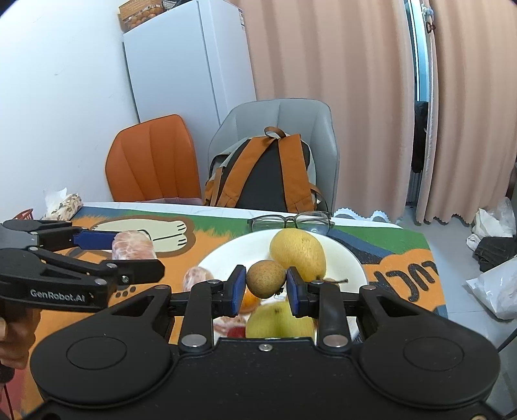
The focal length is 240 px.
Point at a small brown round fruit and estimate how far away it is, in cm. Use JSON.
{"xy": [266, 283], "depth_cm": 13.0}
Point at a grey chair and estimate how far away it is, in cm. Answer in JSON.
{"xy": [278, 116], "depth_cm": 78.8}
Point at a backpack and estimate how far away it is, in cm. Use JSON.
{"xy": [265, 174], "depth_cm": 67.9}
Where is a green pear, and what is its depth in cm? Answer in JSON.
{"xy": [279, 320], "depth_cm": 18.1}
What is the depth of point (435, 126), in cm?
106.7
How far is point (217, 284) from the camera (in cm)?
10.5
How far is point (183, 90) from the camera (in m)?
0.966
